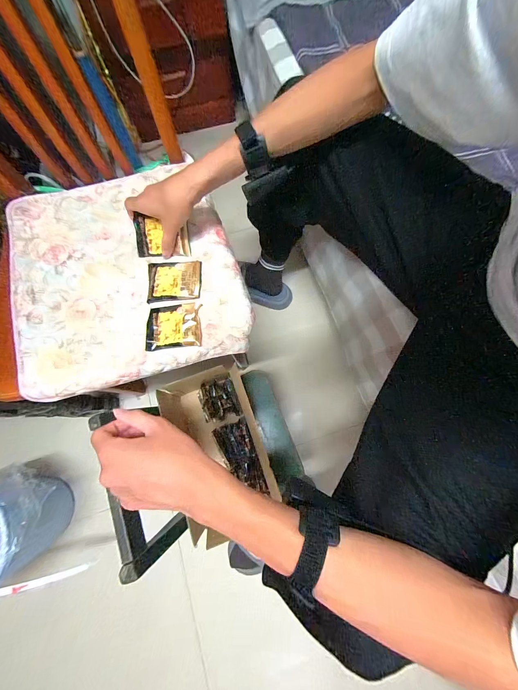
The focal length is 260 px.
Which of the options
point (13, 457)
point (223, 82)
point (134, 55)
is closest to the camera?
point (134, 55)

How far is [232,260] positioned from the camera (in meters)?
0.48

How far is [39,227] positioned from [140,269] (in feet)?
0.76

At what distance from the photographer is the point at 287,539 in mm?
224

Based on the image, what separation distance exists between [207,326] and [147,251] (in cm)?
18.8

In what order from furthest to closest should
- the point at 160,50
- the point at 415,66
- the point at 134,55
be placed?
the point at 160,50, the point at 134,55, the point at 415,66

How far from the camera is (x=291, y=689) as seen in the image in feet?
2.85

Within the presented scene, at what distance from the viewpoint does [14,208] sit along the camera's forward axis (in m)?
0.52

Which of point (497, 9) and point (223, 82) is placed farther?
point (223, 82)

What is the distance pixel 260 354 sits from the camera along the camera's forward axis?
0.88 meters

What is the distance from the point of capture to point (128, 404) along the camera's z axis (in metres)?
0.84

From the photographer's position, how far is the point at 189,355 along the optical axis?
428mm

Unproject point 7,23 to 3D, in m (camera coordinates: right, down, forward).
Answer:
(-0.331, -0.423, 0.342)

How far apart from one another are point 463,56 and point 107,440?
0.48 meters

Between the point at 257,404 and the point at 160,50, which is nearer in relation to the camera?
the point at 257,404

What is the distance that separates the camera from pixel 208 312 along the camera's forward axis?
1.446 feet

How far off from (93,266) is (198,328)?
0.800 ft

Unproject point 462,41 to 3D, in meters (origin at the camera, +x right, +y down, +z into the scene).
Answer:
(0.172, -0.257, 0.220)

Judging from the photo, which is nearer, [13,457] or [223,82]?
[13,457]

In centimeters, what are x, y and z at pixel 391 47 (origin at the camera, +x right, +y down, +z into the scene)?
(13.5, -30.3, 26.4)

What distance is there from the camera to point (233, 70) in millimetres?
1038

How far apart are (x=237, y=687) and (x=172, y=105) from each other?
2.16m

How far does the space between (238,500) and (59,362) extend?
0.38 metres
